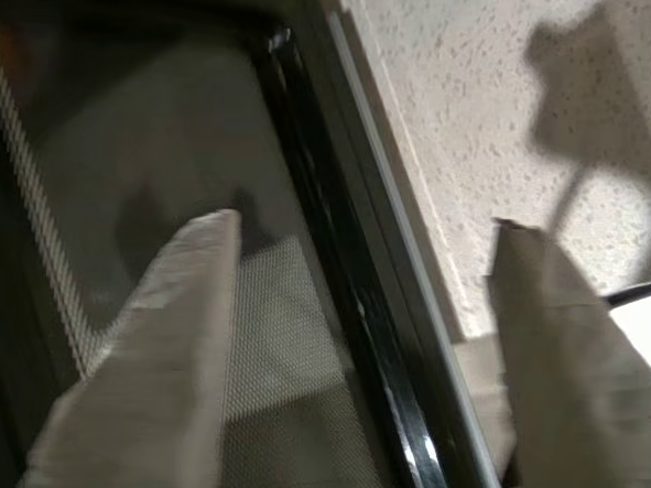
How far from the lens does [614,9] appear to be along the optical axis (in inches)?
12.67

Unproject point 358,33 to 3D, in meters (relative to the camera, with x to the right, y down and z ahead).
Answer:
(0.017, -0.115, 0.394)

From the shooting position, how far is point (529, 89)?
1.144 feet

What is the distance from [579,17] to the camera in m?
0.331

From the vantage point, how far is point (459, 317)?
0.382 meters

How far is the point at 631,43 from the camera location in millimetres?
320

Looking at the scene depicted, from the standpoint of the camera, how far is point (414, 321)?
383mm

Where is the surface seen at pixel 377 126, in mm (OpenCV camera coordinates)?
(28, -65, 398)

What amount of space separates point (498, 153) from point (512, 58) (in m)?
0.046

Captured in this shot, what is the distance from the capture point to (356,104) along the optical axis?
0.396 meters

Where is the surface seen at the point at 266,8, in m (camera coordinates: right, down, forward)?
(-0.032, -0.122, 0.373)

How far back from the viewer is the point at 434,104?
378 millimetres

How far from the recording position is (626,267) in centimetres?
33.4
